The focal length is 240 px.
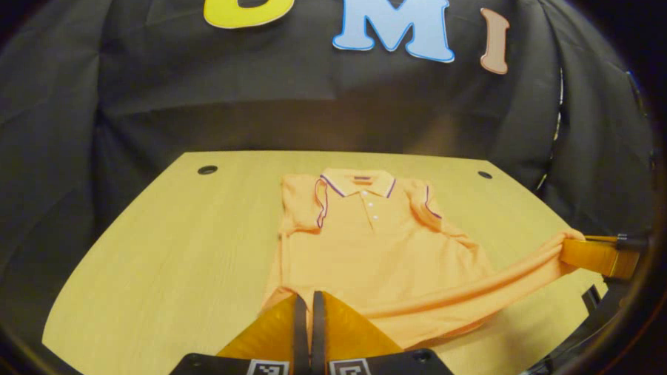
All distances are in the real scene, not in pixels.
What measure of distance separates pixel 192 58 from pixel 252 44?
21.2 cm

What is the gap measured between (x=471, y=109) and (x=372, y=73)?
15.55 inches

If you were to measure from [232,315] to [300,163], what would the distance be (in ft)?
1.699

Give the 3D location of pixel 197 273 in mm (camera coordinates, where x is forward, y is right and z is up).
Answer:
(287, -198, -145)

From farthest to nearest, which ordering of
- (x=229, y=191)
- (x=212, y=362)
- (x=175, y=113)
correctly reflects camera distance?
(x=175, y=113), (x=229, y=191), (x=212, y=362)

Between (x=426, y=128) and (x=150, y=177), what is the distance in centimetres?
108.4

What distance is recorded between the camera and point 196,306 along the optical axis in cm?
23.5

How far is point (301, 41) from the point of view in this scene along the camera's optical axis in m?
0.583

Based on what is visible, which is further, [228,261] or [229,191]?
[229,191]

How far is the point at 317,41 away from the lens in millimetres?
587

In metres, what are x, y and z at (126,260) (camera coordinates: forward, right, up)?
(0.267, -0.344, -0.141)

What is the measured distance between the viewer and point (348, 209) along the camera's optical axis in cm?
47.7

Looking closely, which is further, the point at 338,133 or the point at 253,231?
the point at 338,133

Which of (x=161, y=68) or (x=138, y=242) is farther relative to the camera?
(x=161, y=68)

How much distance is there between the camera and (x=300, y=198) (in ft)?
1.593

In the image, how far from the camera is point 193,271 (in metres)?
0.288

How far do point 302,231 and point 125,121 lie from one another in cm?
87.1

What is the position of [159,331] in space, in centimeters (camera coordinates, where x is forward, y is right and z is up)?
(18.0, -21.0, -20.6)

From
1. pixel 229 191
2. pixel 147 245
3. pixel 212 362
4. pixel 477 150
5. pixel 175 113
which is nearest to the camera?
pixel 212 362

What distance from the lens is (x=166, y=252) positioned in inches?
12.16

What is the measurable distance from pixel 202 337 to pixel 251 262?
0.152 metres

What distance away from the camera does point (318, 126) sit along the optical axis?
72.1 cm

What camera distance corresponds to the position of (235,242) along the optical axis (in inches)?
14.15
